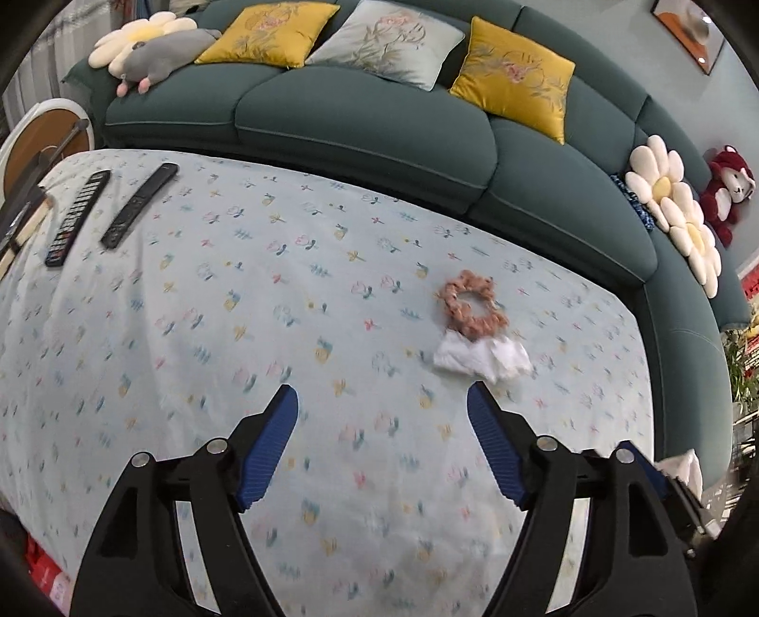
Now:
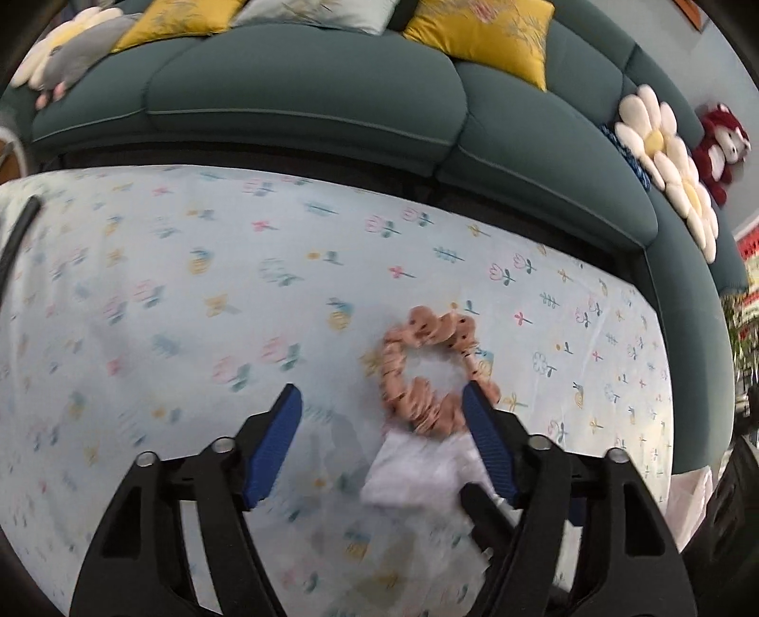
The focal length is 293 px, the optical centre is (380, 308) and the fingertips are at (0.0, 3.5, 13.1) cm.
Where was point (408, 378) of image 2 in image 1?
[459, 301]
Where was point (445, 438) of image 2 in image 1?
[477, 338]
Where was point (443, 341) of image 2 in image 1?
[477, 291]
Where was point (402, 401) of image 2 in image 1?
[457, 311]
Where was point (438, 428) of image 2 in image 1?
[475, 329]
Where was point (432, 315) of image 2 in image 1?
[472, 275]
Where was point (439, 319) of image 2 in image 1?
[476, 278]
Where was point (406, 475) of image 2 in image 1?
[458, 352]
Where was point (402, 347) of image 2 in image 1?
[456, 288]
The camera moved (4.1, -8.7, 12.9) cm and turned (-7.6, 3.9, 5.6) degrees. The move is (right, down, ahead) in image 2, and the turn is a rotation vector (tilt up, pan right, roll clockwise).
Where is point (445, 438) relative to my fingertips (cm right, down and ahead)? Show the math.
Match in image 1: (477, 338)
Lens distortion: small
With the camera's turn undone = (477, 338) rotated by (7.6, -3.9, -5.6) degrees = (456, 290)
Parallax in y = 290 − 438 = -148 px
Pixels from centre = 290 − 308 = -18 px
Depth = (focal length × move down − pixels from centre × move ahead) / parallax = (293 × (-8.7) − (-18) × 12.9) / (-148) = (-2549.1 − (-232.2)) / (-148) = -2316.9 / (-148) = 15.7 cm
Right of the camera ≈ 3.8 cm
Down from the camera ≈ 7.6 cm
Offset = (right, down, depth) − fingertips = (3.8, 7.6, 15.7) − (0.0, 3.5, 13.1) = (3.8, 4.1, 2.6) cm
Between the fingers? no
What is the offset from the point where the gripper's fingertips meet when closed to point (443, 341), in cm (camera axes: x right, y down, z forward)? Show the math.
Match in image 1: (477, 291)
Lens distortion: small
With the camera's turn undone = (477, 291) rotated by (7.6, -3.9, -5.6) degrees = (453, 244)
Parallax in y = 244 − 341 = -97 px
Pixels from centre = 244 − 308 = -64 px
Depth = (focal length × move down − pixels from centre × move ahead) / parallax = (293 × (-8.7) − (-64) × 12.9) / (-97) = (-2549.1 − (-825.6)) / (-97) = -1723.5 / (-97) = 17.8 cm
Right of the camera = (x − centre x) × depth / focal length = (443 − 380) × 17.8 / 293 = 3.8 cm
Down from the camera = (y − centre y) × depth / focal length = (341 − 308) × 17.8 / 293 = 2.0 cm
Offset = (right, down, depth) − fingertips = (3.8, 2.0, 17.8) − (0.0, 3.5, 13.1) = (3.8, -1.5, 4.7) cm
Between the fingers? no
